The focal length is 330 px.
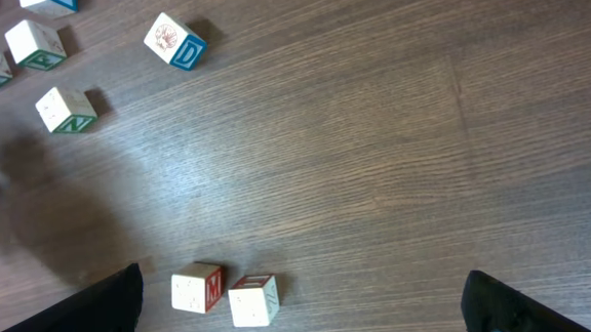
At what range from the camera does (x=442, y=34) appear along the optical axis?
0.242 metres

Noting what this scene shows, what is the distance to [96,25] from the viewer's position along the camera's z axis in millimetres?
318

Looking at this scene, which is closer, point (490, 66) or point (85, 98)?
point (490, 66)

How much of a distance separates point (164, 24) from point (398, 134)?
20.4 centimetres

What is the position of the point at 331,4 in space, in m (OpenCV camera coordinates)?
(0.029, -0.128, 0.261)

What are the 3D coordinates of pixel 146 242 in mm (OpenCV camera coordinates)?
(-140, 72, 316)

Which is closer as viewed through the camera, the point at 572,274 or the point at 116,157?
the point at 572,274

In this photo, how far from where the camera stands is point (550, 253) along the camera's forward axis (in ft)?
0.758

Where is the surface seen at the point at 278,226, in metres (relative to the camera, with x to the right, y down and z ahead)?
(-0.014, 0.051, 0.282)

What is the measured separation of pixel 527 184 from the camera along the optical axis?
0.763 ft

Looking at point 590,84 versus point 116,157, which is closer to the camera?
point 590,84

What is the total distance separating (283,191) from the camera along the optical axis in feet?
0.914

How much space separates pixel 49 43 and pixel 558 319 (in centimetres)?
40.4

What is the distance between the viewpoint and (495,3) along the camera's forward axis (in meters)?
0.232

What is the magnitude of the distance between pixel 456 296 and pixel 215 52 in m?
0.277

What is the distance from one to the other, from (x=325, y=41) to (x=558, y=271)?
24.1 cm

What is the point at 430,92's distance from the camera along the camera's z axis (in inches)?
9.68

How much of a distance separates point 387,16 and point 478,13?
0.211 feet

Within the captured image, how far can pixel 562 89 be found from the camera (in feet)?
0.735

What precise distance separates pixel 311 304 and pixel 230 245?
0.282 ft

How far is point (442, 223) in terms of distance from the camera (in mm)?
248
